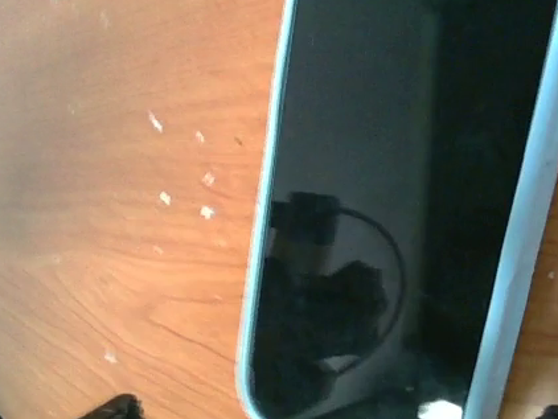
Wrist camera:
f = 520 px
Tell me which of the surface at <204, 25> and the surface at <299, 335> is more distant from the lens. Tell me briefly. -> The surface at <204, 25>, I'd say.
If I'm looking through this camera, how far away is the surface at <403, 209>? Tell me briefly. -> It's about 4.2 inches away.
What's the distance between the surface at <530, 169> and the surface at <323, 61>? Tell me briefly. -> That's roughly 2.3 inches.
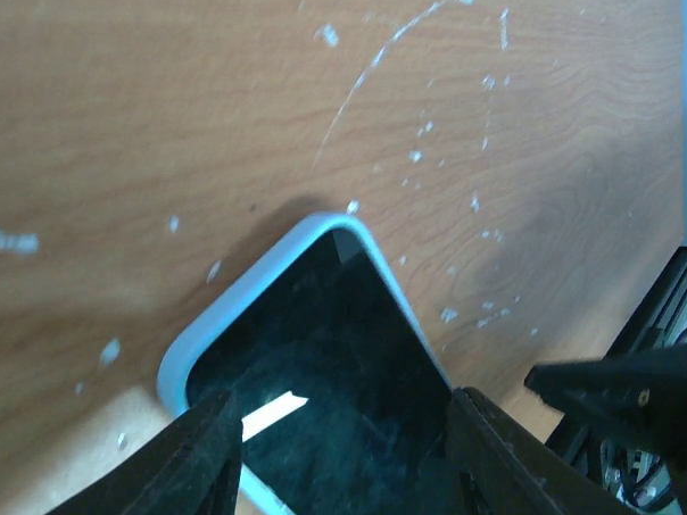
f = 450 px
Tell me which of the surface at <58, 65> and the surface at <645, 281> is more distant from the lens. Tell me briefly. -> The surface at <645, 281>, I'd say.
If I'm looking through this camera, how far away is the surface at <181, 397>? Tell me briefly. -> It's about 4.0 inches away.
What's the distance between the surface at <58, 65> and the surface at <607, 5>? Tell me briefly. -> That's roughly 14.7 inches.
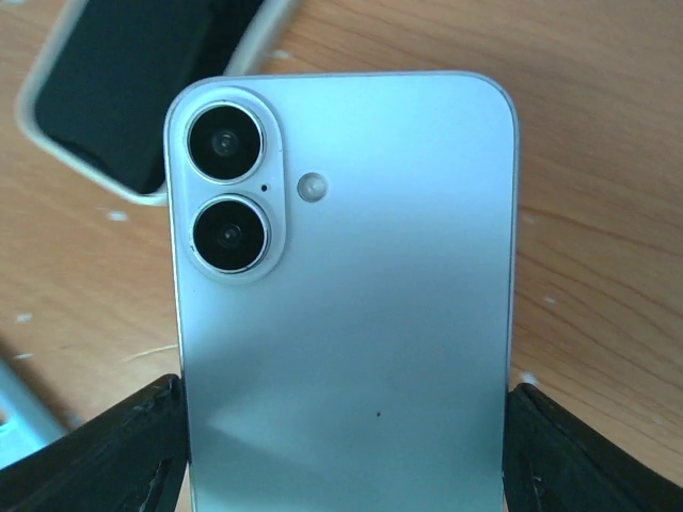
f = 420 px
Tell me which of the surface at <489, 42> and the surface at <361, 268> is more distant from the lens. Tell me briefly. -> The surface at <489, 42>, I'd say.
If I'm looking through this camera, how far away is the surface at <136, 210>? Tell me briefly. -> It's about 6.6 inches away.
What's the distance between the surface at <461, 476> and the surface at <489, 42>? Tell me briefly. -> That's roughly 5.5 inches.
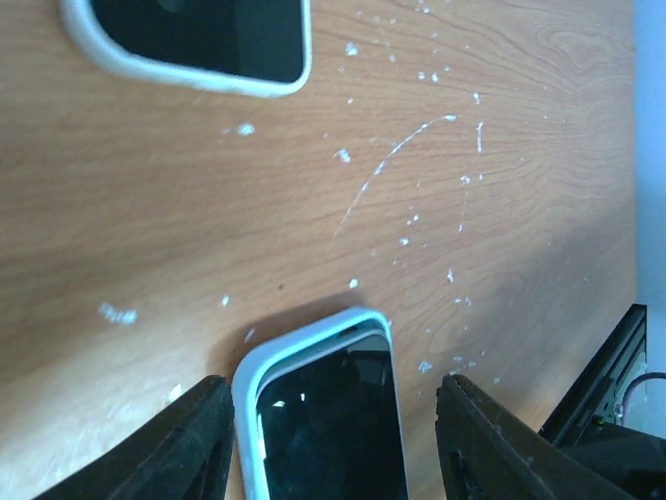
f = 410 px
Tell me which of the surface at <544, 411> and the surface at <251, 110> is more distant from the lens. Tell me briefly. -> The surface at <544, 411>, I'd say.
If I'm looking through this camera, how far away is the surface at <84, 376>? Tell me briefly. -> It's about 4.4 inches away.
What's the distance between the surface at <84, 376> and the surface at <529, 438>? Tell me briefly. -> That's roughly 4.3 inches.
